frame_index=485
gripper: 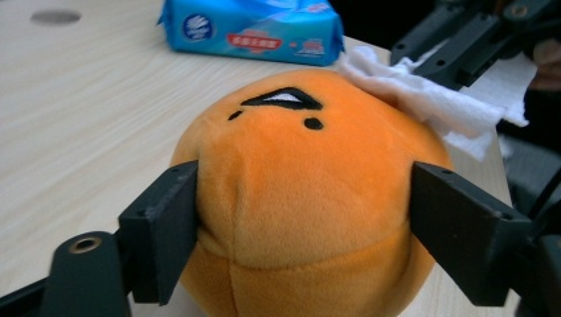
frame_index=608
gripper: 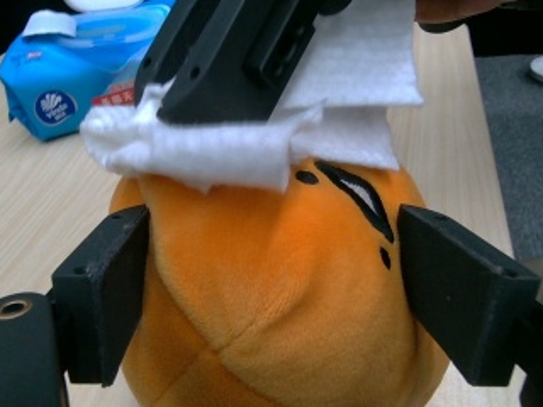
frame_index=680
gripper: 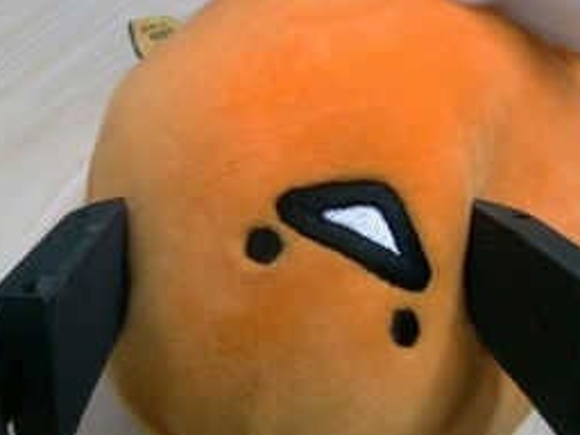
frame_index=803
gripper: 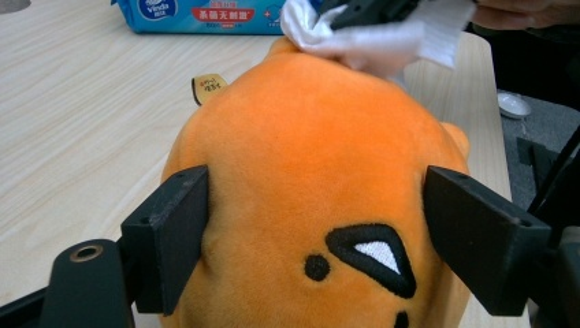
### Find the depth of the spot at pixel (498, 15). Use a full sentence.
From the lens, the spot at pixel (498, 15) is about 0.164 metres away.

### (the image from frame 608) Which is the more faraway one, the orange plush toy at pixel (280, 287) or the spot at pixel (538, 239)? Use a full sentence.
Of the orange plush toy at pixel (280, 287) and the spot at pixel (538, 239), the one with the larger depth is the spot at pixel (538, 239).

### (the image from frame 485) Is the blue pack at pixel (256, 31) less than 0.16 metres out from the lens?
no

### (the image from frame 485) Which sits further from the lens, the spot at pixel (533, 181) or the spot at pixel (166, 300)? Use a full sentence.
Of the spot at pixel (166, 300) and the spot at pixel (533, 181), the more distant from the viewpoint is the spot at pixel (533, 181).

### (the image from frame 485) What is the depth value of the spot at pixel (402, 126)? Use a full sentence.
Looking through the camera, the spot at pixel (402, 126) is about 0.093 metres away.

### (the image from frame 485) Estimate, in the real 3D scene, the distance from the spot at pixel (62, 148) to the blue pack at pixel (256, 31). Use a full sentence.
The Euclidean distance from the spot at pixel (62, 148) to the blue pack at pixel (256, 31) measures 0.212 metres.

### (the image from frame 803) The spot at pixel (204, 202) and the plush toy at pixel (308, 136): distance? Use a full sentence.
The vector from the spot at pixel (204, 202) to the plush toy at pixel (308, 136) has a length of 0.035 metres.

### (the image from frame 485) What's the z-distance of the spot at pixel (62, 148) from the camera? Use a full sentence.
The camera sees the spot at pixel (62, 148) at a depth of 0.196 metres.

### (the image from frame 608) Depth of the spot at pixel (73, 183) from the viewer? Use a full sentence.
The spot at pixel (73, 183) appears at a camera distance of 0.272 metres.

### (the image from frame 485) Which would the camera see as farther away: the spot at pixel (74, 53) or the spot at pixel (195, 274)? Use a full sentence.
Checking the spot at pixel (74, 53) against the spot at pixel (195, 274), the farther from the camera turns out to be the spot at pixel (74, 53).

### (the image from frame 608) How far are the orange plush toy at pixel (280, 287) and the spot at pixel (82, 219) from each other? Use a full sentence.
The direct distance between the orange plush toy at pixel (280, 287) and the spot at pixel (82, 219) works out to 0.211 metres.

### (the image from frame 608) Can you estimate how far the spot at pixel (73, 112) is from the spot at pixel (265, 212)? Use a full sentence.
Measured point to point, the spot at pixel (265, 212) and the spot at pixel (73, 112) are 0.283 metres apart.

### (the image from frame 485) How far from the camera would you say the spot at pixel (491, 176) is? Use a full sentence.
The spot at pixel (491, 176) lies at roughly 0.249 metres from the camera.

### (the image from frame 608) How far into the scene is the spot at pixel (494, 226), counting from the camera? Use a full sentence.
The spot at pixel (494, 226) lies at roughly 0.207 metres from the camera.

